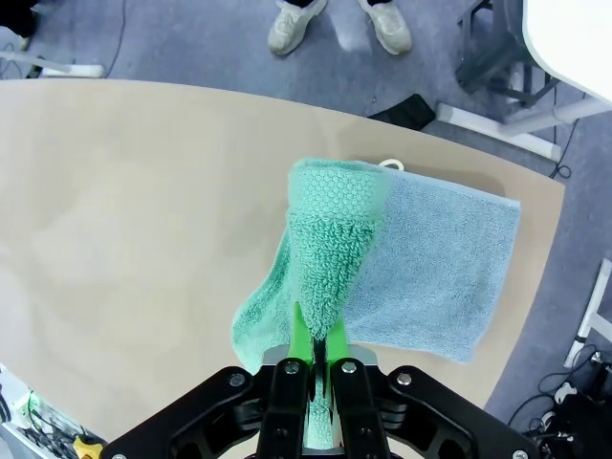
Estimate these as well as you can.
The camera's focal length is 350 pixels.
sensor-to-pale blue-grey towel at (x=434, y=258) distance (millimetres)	324
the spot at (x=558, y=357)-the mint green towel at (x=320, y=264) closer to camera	mint green towel at (x=320, y=264)
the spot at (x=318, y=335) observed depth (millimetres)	127
